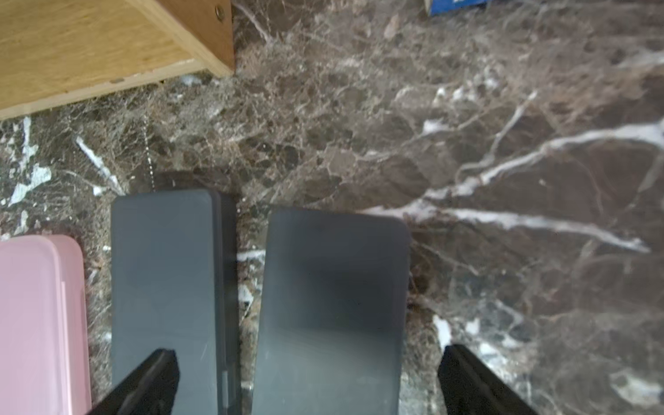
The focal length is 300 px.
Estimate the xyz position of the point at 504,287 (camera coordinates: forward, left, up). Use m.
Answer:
(0.152, -0.081, -0.035)

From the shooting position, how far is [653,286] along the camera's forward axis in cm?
14.3

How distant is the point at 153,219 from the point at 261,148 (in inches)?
2.82

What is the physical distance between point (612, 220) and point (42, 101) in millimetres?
334

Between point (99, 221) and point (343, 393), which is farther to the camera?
point (99, 221)

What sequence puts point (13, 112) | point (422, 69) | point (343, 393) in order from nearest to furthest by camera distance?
point (343, 393), point (422, 69), point (13, 112)

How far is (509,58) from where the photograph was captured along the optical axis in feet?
0.505

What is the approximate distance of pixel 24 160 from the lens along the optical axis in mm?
208

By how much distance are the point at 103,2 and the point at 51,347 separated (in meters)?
0.210

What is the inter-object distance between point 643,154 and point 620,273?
5.0 centimetres

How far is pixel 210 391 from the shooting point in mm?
150

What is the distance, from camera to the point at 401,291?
0.446ft

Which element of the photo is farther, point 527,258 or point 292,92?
point 292,92

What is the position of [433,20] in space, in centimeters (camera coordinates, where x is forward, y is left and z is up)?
(16.0, -5.3, 9.2)

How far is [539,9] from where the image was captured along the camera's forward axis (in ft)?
0.500

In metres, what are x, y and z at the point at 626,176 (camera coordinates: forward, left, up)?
(0.145, -0.129, 0.013)

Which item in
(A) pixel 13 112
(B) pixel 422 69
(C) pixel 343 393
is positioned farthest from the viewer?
(A) pixel 13 112

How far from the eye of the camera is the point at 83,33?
17.5 centimetres

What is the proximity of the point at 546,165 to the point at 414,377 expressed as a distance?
0.379 feet

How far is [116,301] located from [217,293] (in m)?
0.063

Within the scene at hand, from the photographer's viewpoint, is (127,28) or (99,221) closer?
(127,28)

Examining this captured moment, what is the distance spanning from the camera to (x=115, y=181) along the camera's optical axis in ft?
0.633

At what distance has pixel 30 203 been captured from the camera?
0.206m
